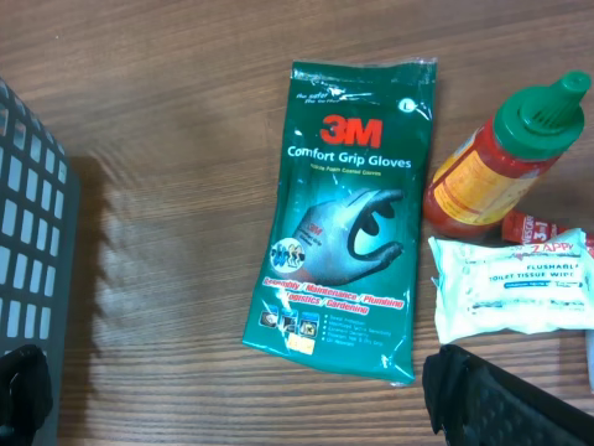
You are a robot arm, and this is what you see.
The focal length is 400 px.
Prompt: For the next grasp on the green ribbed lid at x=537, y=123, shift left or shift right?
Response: right

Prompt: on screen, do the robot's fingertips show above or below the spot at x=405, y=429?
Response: In the photo, the robot's fingertips are above the spot at x=405, y=429.

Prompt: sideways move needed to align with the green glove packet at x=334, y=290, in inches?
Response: For the green glove packet at x=334, y=290: 3.0in right.

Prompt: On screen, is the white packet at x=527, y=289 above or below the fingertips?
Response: The white packet at x=527, y=289 appears above the fingertips in the photo.

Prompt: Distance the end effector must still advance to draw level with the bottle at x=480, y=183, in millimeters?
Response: Approximately 177mm.

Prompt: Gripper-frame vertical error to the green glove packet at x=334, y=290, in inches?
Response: It's 5.0in down in the gripper's frame.

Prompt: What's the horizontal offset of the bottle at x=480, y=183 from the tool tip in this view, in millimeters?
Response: 156mm right.

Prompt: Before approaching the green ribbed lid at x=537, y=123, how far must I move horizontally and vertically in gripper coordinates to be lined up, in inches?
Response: Move 6.2in right and 1.1in up.

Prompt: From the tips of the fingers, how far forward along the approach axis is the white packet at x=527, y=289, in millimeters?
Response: Around 175mm to go.

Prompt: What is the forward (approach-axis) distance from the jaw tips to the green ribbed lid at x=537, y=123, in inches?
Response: About 5.7in, forward only.

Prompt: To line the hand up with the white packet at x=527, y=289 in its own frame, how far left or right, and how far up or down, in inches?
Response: It's 8.3in right and 4.0in down in the gripper's frame.

